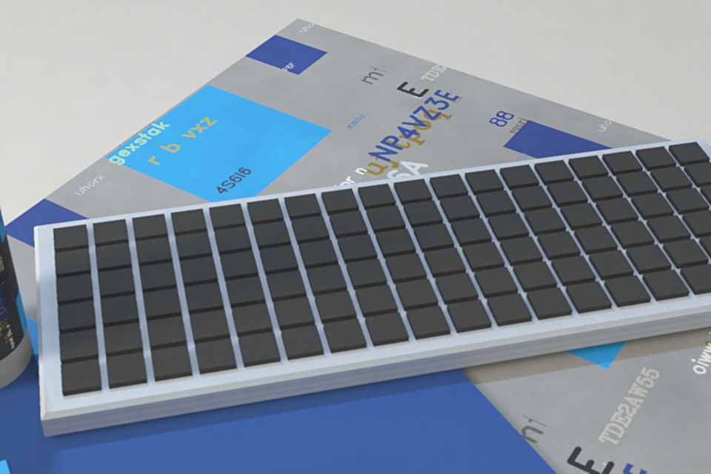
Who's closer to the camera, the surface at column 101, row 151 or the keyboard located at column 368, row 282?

keyboard located at column 368, row 282

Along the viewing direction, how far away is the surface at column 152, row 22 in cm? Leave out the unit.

227.0

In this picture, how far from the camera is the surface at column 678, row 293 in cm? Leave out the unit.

53.9

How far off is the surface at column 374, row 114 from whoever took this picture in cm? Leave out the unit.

68.7

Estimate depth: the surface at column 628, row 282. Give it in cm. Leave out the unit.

54.4

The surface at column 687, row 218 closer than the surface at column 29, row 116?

Yep

